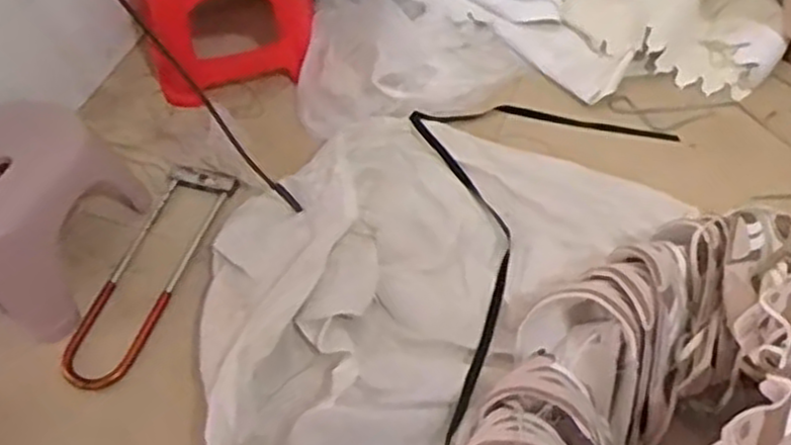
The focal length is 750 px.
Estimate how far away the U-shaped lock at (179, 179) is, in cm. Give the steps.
Opposite edges: (212, 170), (79, 388)
Physical size ≈ 38.7 cm
Size in pixels = sqrt((212 - 79)^2 + (388 - 170)^2) = 255 px
Depth = focal length * physical size / size in pixels = 750 * 38.7 / 255 = 113.8 cm
